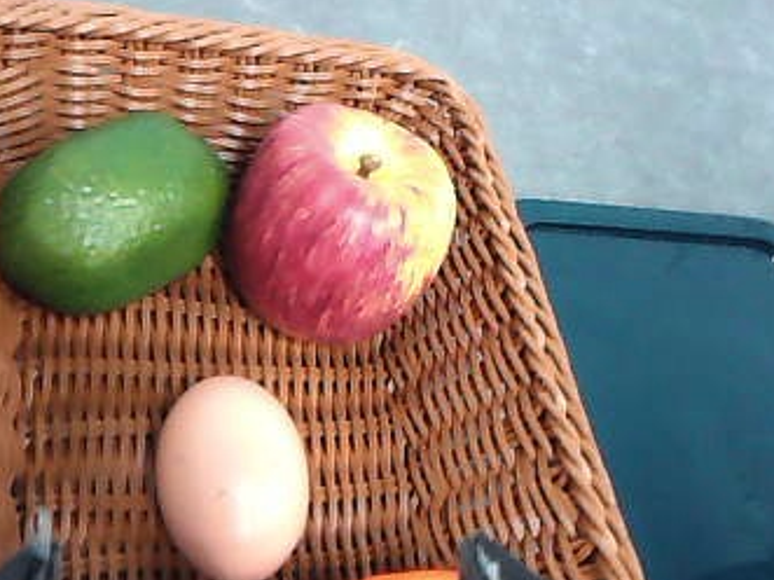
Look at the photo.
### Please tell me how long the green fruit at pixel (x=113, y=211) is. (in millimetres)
75

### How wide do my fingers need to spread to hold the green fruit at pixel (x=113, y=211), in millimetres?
51

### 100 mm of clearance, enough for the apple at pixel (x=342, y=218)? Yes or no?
Yes

